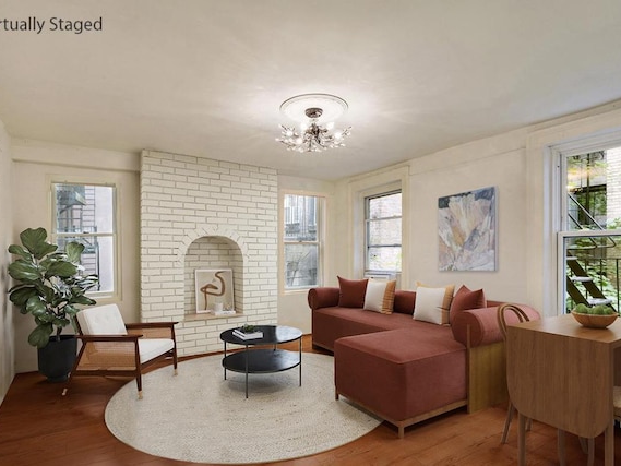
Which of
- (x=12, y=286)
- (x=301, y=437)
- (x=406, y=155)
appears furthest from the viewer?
(x=406, y=155)

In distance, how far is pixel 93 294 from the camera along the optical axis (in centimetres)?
469

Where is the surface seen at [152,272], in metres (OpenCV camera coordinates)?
(-1.90, 0.47, 4.68)

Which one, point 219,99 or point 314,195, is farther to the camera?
point 314,195

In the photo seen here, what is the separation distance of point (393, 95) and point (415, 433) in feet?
8.10

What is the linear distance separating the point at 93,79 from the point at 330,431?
294 centimetres

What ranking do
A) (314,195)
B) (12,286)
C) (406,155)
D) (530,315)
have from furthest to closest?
(314,195) → (406,155) → (12,286) → (530,315)

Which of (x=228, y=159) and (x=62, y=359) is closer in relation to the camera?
(x=62, y=359)

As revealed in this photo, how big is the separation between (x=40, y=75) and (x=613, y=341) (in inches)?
147

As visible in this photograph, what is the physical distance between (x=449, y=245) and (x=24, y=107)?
4.28 m

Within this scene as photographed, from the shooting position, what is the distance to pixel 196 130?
384 cm

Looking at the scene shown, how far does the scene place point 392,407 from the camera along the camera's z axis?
2.69m

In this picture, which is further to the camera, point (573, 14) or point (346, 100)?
point (346, 100)

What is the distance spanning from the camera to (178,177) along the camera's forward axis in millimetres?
4847

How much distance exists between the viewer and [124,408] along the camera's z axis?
125 inches

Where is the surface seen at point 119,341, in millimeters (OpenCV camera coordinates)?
(-1669, 945, 3414)

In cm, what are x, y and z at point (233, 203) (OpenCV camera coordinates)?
(-105, -40, 526)

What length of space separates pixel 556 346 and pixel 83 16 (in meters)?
2.99

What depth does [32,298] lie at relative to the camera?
12.0ft

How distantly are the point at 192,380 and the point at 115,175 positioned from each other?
2.65 metres

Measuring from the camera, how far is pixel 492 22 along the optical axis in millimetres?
1991

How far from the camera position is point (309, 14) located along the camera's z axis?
193 centimetres

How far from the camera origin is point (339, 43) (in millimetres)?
2195
